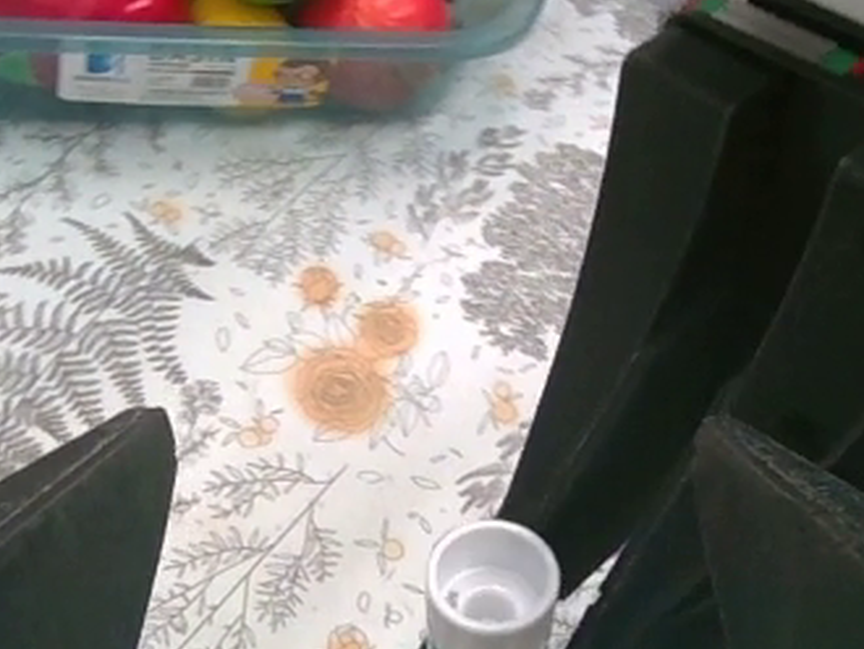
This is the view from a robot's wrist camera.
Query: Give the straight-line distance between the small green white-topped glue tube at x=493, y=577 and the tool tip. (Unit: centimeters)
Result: The distance separating the small green white-topped glue tube at x=493, y=577 from the fingertips is 2.4 centimeters.
